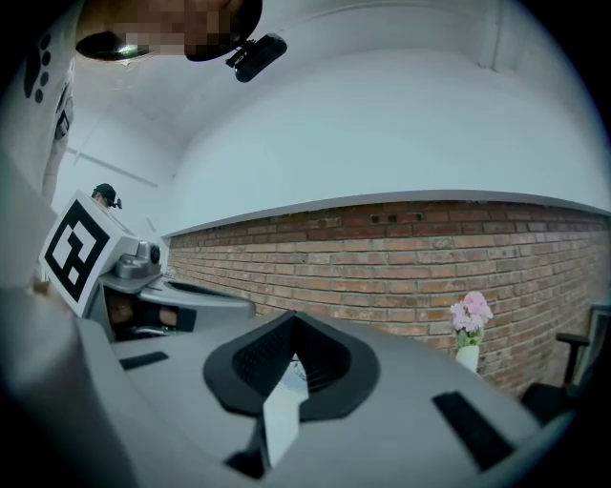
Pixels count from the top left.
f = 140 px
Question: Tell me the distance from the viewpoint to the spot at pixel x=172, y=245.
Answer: 151.3 centimeters

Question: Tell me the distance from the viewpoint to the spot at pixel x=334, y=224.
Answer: 66.2 centimeters

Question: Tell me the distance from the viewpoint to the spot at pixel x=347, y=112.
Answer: 58.1 centimeters

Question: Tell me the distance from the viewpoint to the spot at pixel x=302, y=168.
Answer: 62.9 centimeters

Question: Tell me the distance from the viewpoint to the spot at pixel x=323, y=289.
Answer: 62.8 centimeters

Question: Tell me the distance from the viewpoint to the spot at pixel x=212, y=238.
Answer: 107.4 centimeters

